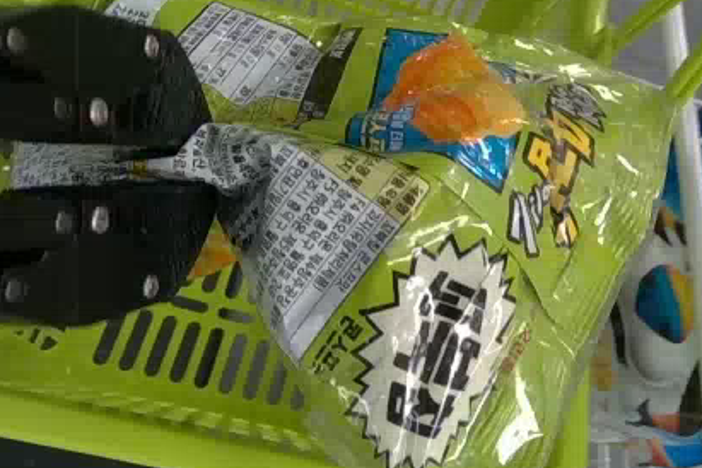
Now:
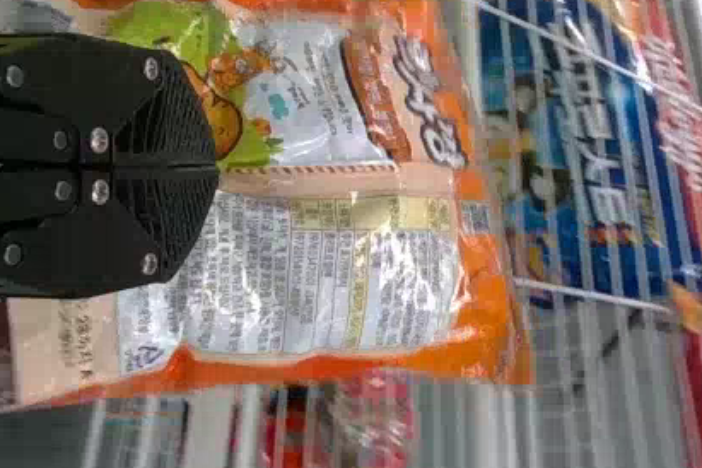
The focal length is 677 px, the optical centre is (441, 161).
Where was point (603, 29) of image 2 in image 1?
out of view
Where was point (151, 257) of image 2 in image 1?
on the gripper
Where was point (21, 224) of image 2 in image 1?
on the gripper
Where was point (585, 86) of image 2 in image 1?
out of view
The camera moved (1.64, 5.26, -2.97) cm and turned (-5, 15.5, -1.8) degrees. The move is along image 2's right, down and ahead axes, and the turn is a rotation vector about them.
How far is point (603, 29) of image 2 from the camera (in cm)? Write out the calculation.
Same point in image 1: out of view, so can't triangulate
Depth ≈ 51.3 cm
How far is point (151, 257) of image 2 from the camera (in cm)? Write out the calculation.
Same point in image 1: it moves with the camera, so can't triangulate
Depth ≈ 14.7 cm
